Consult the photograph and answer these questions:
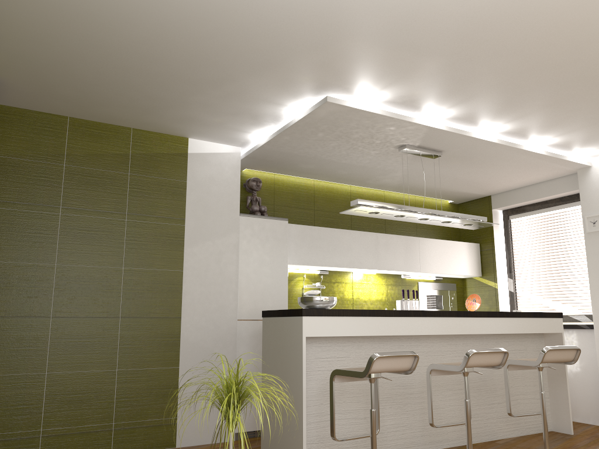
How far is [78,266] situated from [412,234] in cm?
410

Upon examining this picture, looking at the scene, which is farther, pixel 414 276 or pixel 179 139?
pixel 414 276

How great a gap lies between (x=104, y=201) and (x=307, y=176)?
2.30m

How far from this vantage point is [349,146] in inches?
192

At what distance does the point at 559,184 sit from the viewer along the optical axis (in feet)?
19.5

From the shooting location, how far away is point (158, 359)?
14.5ft

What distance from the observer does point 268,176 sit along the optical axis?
228 inches

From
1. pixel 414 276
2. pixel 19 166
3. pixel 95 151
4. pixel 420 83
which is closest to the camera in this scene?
pixel 420 83

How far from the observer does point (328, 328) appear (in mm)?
3742

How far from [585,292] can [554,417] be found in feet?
4.94

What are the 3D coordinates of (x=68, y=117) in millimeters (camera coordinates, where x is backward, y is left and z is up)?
(-4382, 1954, 907)

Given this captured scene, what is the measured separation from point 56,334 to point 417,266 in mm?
3985

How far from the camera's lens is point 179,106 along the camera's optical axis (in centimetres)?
418

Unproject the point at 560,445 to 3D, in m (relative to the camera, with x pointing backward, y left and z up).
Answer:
(-4.44, -2.23, -1.89)

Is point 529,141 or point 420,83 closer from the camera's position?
point 420,83

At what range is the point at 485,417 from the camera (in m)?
4.64

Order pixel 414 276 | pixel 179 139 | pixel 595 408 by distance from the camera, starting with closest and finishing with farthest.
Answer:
1. pixel 179 139
2. pixel 595 408
3. pixel 414 276

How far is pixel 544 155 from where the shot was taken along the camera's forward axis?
5.14m

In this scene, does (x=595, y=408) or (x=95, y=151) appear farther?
(x=595, y=408)

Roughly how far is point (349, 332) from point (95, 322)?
2068 millimetres

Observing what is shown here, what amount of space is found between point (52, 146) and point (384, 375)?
330 centimetres

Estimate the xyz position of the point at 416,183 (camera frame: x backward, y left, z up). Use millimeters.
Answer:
(-6158, -1392, 490)

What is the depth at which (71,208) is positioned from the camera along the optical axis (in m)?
4.28
